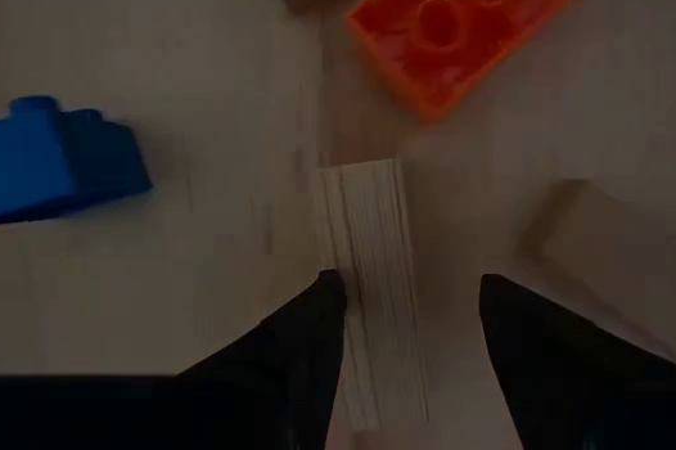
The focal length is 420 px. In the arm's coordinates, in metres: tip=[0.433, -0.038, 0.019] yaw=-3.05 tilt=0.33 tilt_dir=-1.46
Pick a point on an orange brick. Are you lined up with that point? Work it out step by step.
Orange brick: pixel (462, 34)
Spot straight below the gripper: (418, 293)
Offset right in the image ≈ 0.010 m
Offset up in the image ≈ 0.064 m
Image right, in the arm's axes = (cos(yaw), sin(yaw)) = (cos(-3.05), sin(-3.05)) = (-0.996, -0.091)
Image up, in the arm's axes = (-sin(yaw), cos(yaw)) = (0.091, -0.996)
Move = offset right × image right + offset up × image up = 0.010 × (-0.996, -0.091) + 0.064 × (0.091, -0.996) = (-0.004, -0.065) m
Target = tip + move = (0.433, -0.038) + (-0.004, -0.065) = (0.429, -0.103) m
Distance to move = √((-0.004)² + (-0.065)²) = 0.065 m
Lined up (within 0.02 m)? 0.065 ≥ 0.02, so no
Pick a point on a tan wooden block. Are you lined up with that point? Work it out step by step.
Tan wooden block: pixel (372, 265)
Spot straight below the gripper: (418, 293)
Offset right in the image ≈ -0.012 m
Offset up in the image ≈ 0.008 m
Image right, in the arm's axes = (cos(yaw), sin(yaw)) = (cos(-3.05), sin(-3.05)) = (-0.996, -0.091)
Image up, in the arm's axes = (-sin(yaw), cos(yaw)) = (0.091, -0.996)
Move = offset right × image right + offset up × image up = -0.012 × (-0.996, -0.091) + 0.008 × (0.091, -0.996) = (0.013, -0.007) m
Target = tip + move = (0.433, -0.038) + (0.013, -0.007) = (0.446, -0.045) m
Distance to move = √(0.013² + (-0.007)²) = 0.015 m
Lined up (within 0.02 m)? 0.015 < 0.02, so yes
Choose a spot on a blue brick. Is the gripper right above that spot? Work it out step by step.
Blue brick: pixel (44, 161)
Spot straight below the gripper: (418, 293)
Offset right in the image ≈ -0.082 m
Offset up in the image ≈ 0.033 m
Image right, in the arm's axes = (cos(yaw), sin(yaw)) = (cos(-3.05), sin(-3.05)) = (-0.996, -0.091)
Image up, in the arm's axes = (-sin(yaw), cos(yaw)) = (0.091, -0.996)
Move = offset right × image right + offset up × image up = -0.082 × (-0.996, -0.091) + 0.033 × (0.091, -0.996) = (0.085, -0.025) m
Target = tip + move = (0.433, -0.038) + (0.085, -0.025) = (0.518, -0.063) m
Distance to move = √(0.085² + (-0.025)²) = 0.089 m
Lined up (within 0.02 m)? 0.089 ≥ 0.02, so no
